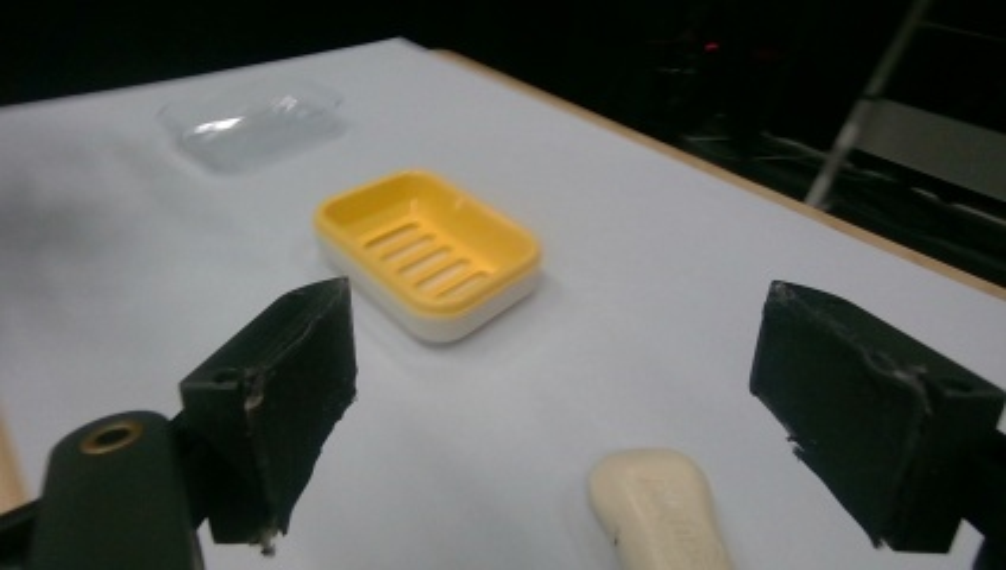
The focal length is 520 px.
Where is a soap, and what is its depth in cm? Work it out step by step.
Position in the image: (663, 509)
Edge pixels: (594, 509), (715, 509)
Size in pixels = 715 − 594 = 121 px
Physical size ≈ 4.7 cm
Depth = focal length × physical size ÷ size in pixels = 520 × 4.7 ÷ 121 = 20.2 cm
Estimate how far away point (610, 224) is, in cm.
40.2
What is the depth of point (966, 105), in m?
1.61
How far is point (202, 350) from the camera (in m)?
0.28
